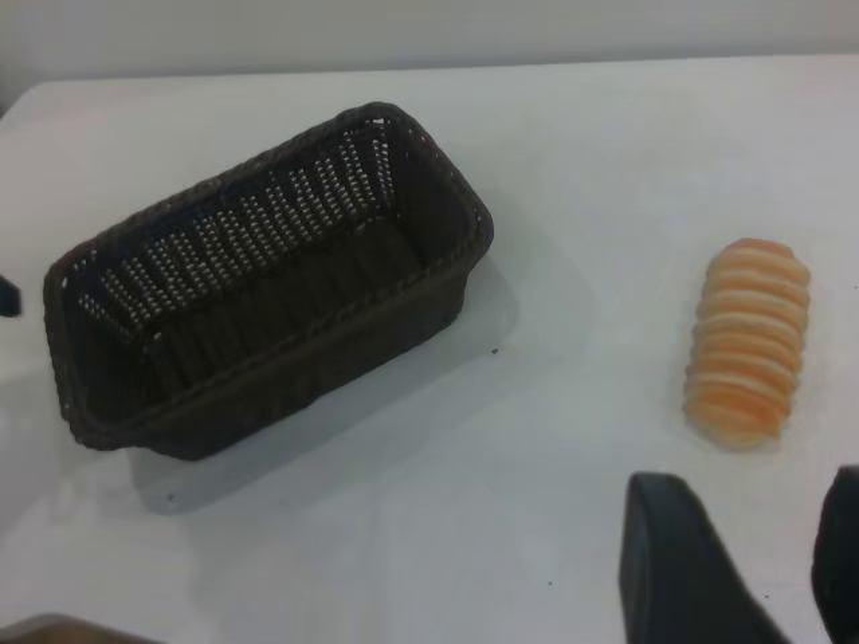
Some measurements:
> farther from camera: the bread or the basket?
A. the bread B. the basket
B
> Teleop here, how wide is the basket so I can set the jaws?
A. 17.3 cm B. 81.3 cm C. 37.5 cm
A
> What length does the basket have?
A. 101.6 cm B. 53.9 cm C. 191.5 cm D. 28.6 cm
D
